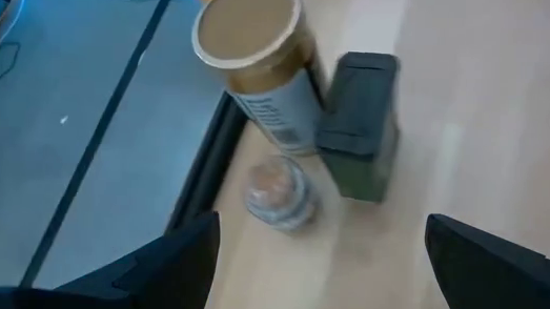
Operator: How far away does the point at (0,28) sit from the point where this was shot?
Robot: 224.3 centimetres
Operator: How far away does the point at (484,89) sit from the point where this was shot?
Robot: 22.8 centimetres
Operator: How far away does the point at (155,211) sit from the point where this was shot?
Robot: 129.0 centimetres
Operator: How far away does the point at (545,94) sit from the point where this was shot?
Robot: 21.4 centimetres
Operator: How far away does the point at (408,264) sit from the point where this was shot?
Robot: 20.2 centimetres
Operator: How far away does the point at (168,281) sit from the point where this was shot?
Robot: 7.1 centimetres
